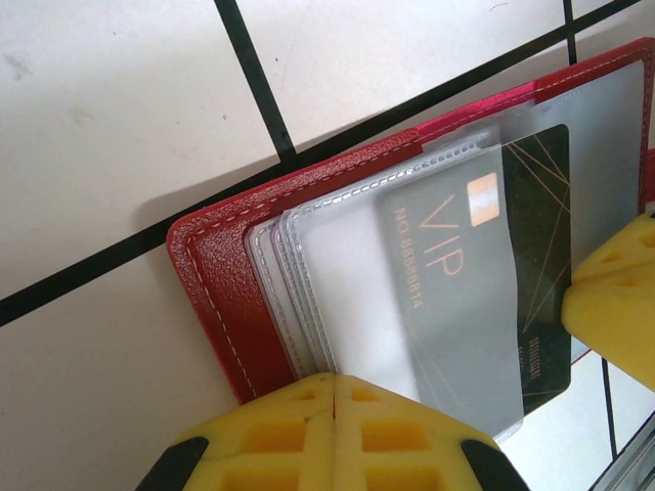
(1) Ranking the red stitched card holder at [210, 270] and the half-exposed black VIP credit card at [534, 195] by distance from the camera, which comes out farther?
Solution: the half-exposed black VIP credit card
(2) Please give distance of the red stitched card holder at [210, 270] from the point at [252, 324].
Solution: about 1.4 centimetres
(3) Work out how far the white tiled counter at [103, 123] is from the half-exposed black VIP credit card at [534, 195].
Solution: about 9.5 centimetres
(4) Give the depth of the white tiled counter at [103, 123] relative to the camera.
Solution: about 6.8 centimetres
